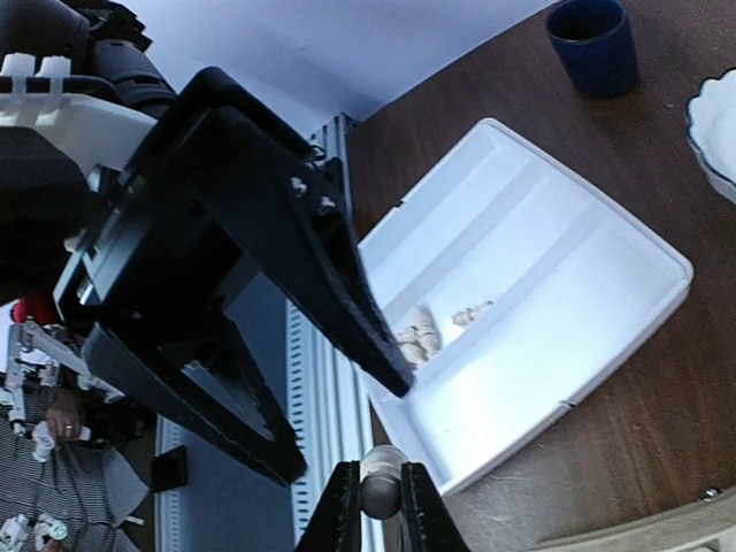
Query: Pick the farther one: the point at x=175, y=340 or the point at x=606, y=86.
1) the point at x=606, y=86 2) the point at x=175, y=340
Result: 1)
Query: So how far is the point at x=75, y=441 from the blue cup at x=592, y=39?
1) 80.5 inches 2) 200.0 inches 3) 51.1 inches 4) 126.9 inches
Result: 3)
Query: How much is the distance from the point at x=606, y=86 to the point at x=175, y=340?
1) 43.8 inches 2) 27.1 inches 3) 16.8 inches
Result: 3)
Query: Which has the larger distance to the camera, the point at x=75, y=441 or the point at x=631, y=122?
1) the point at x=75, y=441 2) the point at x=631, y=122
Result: 1)
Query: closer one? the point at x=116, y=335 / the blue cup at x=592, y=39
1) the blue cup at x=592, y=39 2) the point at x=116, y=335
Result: 2)
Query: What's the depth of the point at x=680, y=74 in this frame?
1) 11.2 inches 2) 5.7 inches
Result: 1)
